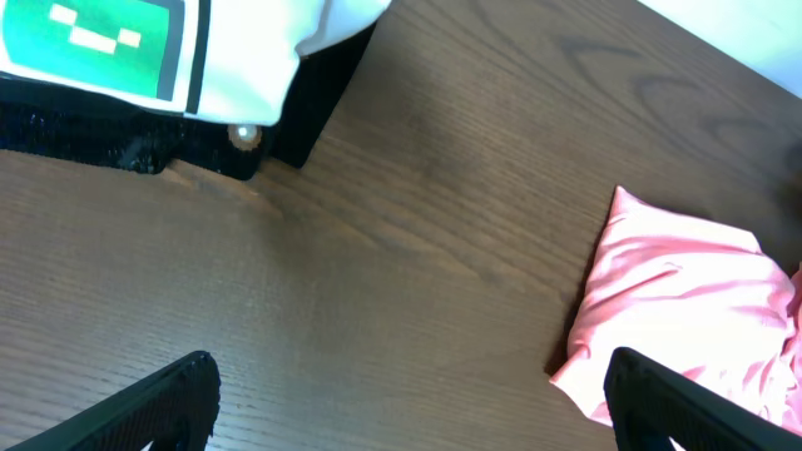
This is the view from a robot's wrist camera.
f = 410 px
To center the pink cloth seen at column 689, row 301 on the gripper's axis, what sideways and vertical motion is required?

It's 260 mm right and 150 mm down.

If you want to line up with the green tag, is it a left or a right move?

Should be left.

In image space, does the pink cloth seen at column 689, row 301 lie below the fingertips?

No.

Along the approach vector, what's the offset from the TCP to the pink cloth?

229 mm from the fingertips.

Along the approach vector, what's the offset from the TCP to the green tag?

Around 141 mm to go.

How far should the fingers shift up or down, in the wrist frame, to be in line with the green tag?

You need 67 mm up.

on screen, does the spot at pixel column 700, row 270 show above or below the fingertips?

The spot at pixel column 700, row 270 appears above the fingertips in the picture.

